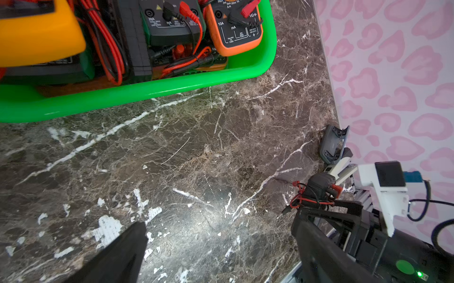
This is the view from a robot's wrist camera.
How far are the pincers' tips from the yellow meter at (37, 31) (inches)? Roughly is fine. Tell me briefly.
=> 7 inches from the fingertips.
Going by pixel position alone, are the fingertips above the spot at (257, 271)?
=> Yes.
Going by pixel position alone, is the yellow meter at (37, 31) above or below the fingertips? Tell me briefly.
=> The yellow meter at (37, 31) appears above the fingertips in the image.
